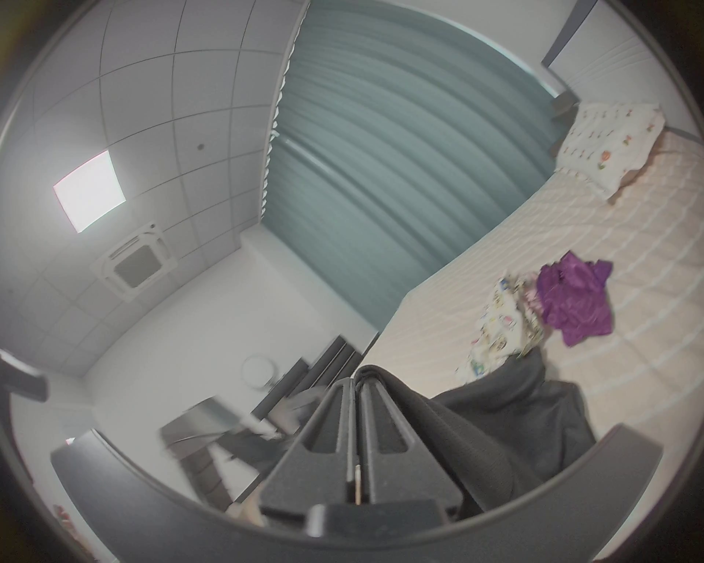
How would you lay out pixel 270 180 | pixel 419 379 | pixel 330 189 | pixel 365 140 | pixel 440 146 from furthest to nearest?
pixel 270 180
pixel 330 189
pixel 365 140
pixel 440 146
pixel 419 379

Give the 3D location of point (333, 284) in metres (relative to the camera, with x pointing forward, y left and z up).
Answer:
(3.056, 0.280, -0.044)

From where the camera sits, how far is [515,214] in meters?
0.877

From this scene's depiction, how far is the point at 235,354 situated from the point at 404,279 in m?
2.545

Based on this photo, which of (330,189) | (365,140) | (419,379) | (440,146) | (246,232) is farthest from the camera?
(246,232)

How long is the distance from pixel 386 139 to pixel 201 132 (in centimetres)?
179.8

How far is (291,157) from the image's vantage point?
6.579 ft

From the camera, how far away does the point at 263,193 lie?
2698 millimetres

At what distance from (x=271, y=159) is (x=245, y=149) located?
0.414m

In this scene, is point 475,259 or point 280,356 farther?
point 280,356

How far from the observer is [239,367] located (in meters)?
2.337

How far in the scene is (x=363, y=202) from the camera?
187.8 cm

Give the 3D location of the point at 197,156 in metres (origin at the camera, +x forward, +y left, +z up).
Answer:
(1.410, 1.602, 1.310)

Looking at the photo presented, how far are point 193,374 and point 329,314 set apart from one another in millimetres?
2212

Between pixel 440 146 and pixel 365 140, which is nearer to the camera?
pixel 440 146

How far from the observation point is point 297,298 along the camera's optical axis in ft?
9.710

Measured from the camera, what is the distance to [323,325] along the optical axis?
297.5 cm

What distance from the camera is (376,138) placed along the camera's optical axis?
1404 mm

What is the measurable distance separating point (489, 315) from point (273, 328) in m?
2.888

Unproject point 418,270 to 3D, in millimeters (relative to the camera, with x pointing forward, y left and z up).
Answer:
(1989, -732, 129)

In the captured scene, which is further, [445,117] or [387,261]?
[387,261]

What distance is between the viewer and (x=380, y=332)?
3.065 meters

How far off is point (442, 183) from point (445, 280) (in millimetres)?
809
